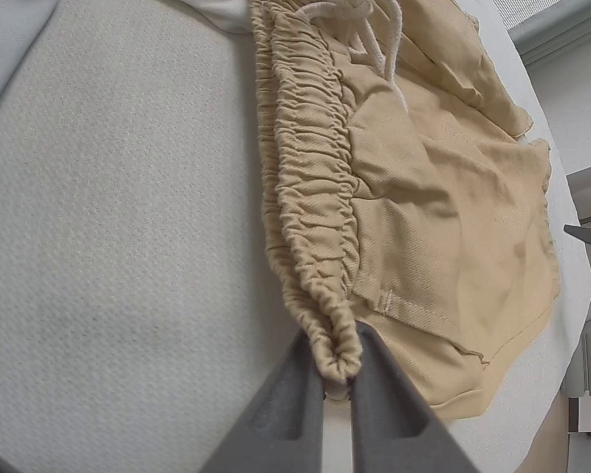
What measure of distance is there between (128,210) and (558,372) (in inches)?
20.04

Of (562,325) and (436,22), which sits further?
(562,325)

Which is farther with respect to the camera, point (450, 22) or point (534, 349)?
point (534, 349)

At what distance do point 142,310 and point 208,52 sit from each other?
98 millimetres

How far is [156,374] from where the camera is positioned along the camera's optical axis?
0.08 meters

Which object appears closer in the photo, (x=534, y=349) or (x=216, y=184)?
(x=216, y=184)

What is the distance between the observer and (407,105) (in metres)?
0.17

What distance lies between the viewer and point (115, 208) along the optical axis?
7.9 cm

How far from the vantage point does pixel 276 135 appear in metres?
0.09

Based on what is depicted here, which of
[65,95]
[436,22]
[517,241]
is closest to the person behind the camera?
[65,95]

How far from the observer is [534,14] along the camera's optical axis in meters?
1.00

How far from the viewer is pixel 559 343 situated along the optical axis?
32.0cm

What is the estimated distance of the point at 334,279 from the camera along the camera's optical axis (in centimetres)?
8.2

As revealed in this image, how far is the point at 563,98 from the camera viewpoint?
4.006 ft

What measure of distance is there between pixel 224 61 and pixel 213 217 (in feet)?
0.22

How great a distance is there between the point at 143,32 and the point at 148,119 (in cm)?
3.8

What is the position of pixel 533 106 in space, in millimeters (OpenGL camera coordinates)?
(654, 329, -596)

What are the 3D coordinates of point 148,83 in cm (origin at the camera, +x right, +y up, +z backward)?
(-5.3, 5.0, -8.8)

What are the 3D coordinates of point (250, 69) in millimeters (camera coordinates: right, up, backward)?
(-21, 72, -115)

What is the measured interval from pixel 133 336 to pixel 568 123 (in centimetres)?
215.3

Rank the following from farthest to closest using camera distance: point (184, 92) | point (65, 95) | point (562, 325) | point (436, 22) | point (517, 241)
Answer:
point (562, 325) > point (517, 241) > point (436, 22) > point (184, 92) > point (65, 95)

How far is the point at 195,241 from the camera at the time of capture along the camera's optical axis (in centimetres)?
9.1

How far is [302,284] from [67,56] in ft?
0.34
